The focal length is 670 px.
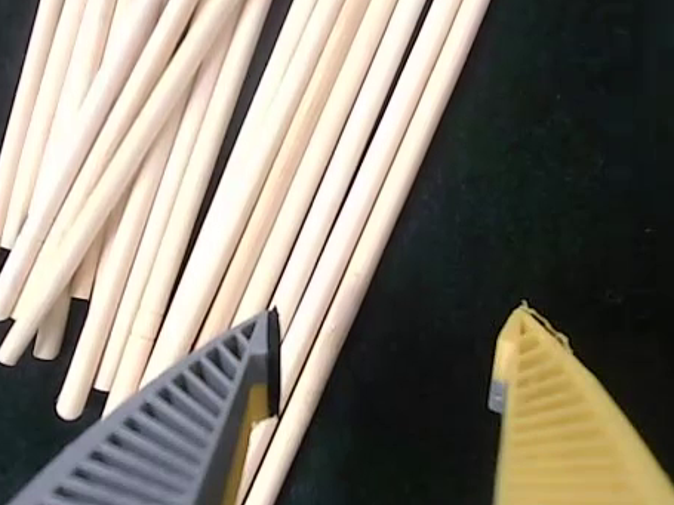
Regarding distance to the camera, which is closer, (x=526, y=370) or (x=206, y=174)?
(x=526, y=370)

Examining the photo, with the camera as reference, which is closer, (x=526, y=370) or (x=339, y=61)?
(x=526, y=370)

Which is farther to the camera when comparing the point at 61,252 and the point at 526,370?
the point at 61,252

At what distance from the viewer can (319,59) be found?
15.4 centimetres

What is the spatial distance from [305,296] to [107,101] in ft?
0.219

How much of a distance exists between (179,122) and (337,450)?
8.4 cm

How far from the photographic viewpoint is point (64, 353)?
0.165 meters

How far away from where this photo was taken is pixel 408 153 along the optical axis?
147 mm

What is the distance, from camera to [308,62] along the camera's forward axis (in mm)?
153

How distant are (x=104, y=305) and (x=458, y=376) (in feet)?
0.278

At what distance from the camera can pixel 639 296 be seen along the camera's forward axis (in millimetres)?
138

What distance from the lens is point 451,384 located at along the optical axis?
14.2 cm

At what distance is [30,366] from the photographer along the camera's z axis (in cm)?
16.2

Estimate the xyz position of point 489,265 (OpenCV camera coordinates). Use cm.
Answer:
(3.2, 0.3, 14.4)

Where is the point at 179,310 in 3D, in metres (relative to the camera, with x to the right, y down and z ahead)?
(-0.036, 0.013, 0.154)

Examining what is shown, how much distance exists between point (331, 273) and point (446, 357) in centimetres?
3.0

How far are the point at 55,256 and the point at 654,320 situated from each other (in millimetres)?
131

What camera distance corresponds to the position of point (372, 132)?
152 millimetres

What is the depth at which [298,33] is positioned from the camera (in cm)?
15.6

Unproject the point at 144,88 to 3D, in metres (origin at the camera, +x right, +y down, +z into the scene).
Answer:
(-0.046, -0.039, 0.157)
